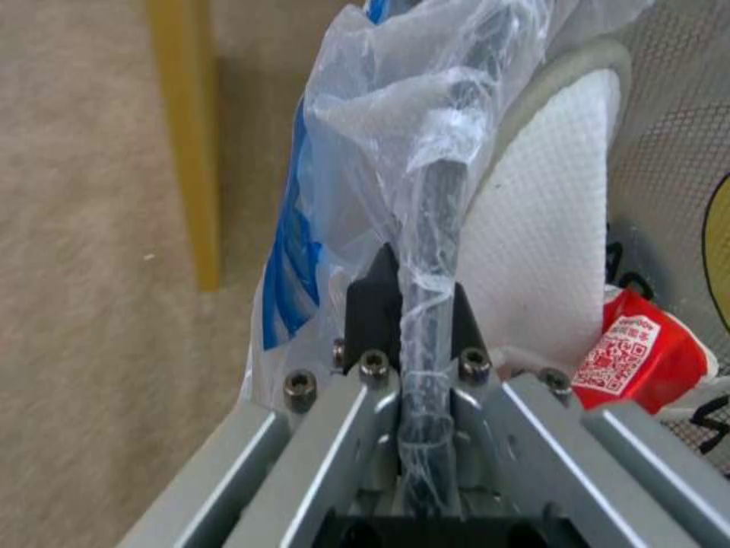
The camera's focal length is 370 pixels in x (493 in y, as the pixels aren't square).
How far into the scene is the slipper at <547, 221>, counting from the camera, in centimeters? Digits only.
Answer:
14.9
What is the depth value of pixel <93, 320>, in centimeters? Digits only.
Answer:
38.4
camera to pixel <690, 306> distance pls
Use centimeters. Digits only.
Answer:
19.6
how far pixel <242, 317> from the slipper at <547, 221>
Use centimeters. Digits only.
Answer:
34.5
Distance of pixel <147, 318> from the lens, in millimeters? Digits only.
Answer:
396
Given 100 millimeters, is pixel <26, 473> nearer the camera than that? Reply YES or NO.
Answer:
NO
